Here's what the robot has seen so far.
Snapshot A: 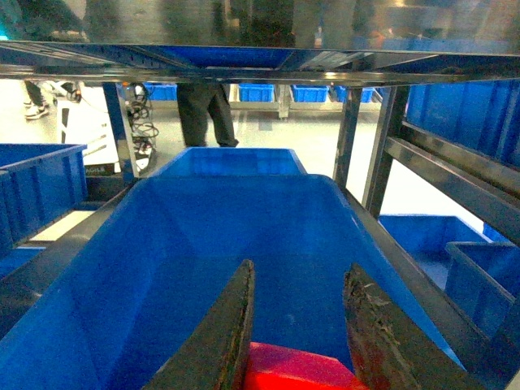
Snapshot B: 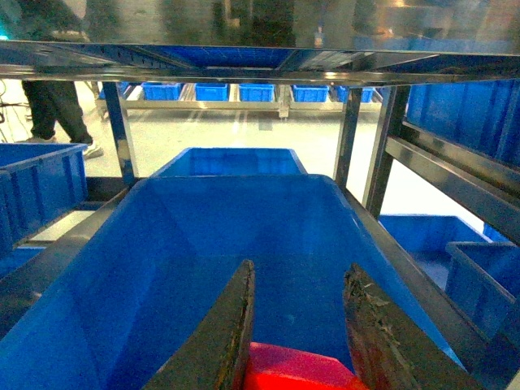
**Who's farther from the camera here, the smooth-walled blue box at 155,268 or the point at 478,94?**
point at 478,94

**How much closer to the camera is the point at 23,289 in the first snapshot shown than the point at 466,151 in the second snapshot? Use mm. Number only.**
123

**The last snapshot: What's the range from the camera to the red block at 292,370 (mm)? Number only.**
75

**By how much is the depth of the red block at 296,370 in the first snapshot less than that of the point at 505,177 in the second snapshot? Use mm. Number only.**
460

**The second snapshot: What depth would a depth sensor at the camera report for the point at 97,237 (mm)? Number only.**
377

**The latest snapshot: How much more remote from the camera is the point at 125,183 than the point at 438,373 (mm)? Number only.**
940

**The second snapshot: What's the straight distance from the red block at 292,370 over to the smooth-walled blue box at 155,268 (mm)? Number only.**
516

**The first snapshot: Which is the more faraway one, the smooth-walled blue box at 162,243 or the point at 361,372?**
smooth-walled blue box at 162,243

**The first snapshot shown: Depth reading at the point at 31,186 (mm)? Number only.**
779

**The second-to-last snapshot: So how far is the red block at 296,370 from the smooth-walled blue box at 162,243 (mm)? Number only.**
540

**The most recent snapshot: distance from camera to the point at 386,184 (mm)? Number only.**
988

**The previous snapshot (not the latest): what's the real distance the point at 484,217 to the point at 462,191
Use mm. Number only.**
83

